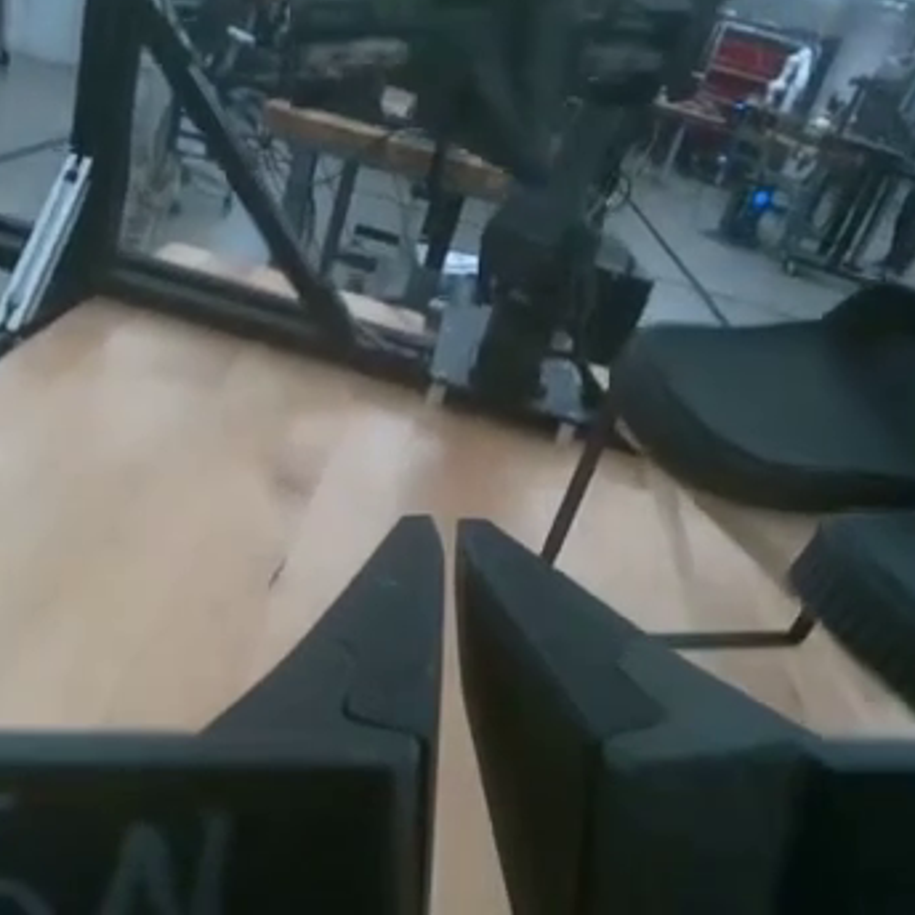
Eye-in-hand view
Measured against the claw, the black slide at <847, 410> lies right.
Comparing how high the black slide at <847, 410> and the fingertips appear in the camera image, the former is higher.
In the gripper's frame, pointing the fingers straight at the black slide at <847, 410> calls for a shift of 7 inches to the right and 2 inches down.
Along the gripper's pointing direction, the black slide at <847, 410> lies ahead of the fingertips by 9 inches.
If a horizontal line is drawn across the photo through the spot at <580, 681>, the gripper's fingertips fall above it.
